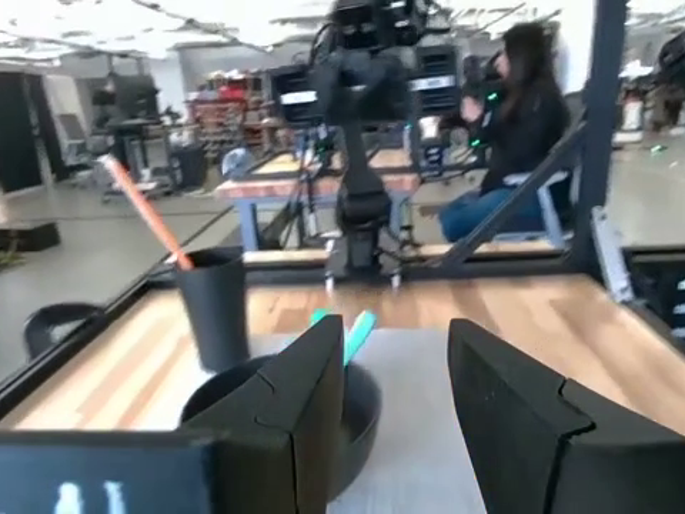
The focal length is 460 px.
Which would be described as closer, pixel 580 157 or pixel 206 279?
pixel 206 279

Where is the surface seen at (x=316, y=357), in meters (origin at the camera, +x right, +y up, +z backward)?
(-0.005, -0.018, -0.082)

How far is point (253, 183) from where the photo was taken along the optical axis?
1936 mm

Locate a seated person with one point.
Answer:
(517, 129)

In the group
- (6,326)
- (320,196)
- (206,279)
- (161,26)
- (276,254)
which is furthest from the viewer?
(161,26)

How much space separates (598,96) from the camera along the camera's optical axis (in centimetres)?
66.7

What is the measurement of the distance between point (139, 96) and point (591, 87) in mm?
5218

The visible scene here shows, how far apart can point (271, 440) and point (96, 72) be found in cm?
577.3

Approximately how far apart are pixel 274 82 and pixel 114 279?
132.77 inches

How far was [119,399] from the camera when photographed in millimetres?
525

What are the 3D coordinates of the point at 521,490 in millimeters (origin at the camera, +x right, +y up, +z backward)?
(28, -36, -70)

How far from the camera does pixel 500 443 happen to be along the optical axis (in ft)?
0.252

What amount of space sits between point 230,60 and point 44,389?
5.061 m

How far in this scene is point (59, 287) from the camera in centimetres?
336.9

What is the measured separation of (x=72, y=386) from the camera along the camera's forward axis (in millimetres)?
556

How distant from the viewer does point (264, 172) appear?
84.67 inches

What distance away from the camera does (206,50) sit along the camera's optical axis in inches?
195.23

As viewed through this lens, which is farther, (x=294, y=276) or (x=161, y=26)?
(x=161, y=26)
